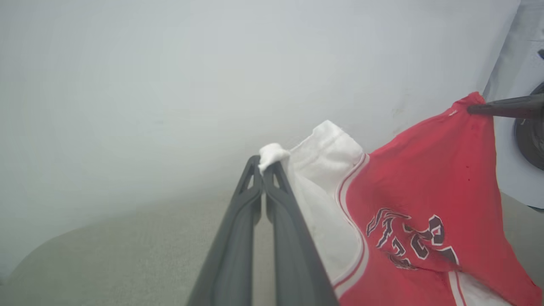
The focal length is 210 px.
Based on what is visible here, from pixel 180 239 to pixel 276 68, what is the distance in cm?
46.8

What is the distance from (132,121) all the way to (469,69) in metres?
1.18

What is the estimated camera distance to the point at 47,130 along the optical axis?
0.46m

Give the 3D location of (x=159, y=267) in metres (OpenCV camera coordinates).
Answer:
(-0.191, 0.206, 0.342)

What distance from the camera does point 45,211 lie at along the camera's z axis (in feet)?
1.74

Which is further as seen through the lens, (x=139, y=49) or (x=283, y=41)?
(x=283, y=41)

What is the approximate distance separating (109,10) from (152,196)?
47.7 centimetres

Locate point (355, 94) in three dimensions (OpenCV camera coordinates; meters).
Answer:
(0.274, -0.167, 0.673)

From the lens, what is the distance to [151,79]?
1.603ft

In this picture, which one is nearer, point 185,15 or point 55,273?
point 55,273

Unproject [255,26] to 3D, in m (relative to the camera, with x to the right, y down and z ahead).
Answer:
(-0.040, -0.298, 0.512)

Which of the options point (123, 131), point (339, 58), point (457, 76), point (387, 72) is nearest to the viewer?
point (123, 131)

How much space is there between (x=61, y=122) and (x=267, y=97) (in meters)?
0.51

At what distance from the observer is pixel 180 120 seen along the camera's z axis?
54.4 centimetres

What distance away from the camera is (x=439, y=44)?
0.69 m

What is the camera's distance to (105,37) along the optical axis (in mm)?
432

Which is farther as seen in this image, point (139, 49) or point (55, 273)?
point (139, 49)

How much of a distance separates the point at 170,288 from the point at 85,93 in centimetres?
45.9

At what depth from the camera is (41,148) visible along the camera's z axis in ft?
1.54

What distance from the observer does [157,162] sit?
0.57 m

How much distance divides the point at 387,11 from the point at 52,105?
0.91 m

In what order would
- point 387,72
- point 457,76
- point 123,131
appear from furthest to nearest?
point 457,76
point 387,72
point 123,131

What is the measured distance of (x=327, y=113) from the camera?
0.67 metres
